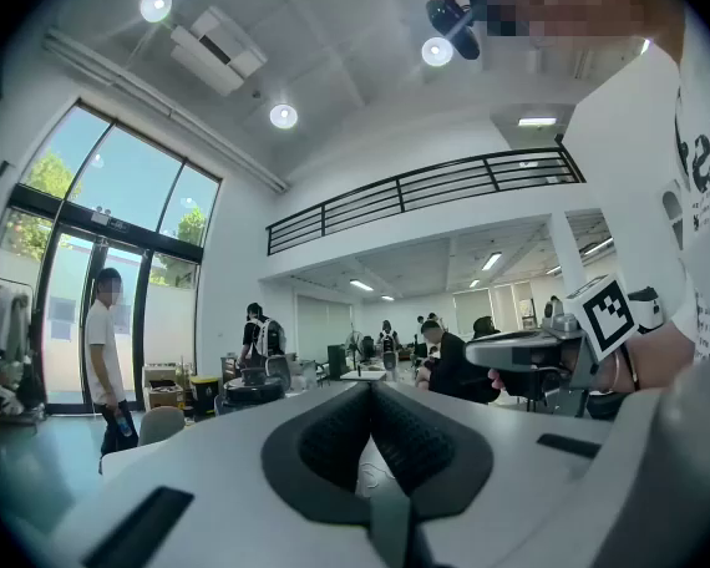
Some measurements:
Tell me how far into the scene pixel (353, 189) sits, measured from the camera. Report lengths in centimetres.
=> 371.0
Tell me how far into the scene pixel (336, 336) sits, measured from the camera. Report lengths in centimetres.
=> 685.2
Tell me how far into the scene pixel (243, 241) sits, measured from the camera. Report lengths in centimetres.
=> 410.5
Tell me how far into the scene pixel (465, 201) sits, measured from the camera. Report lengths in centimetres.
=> 265.1
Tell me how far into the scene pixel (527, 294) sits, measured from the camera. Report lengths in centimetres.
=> 633.0
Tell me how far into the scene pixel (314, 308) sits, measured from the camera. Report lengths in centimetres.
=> 608.2
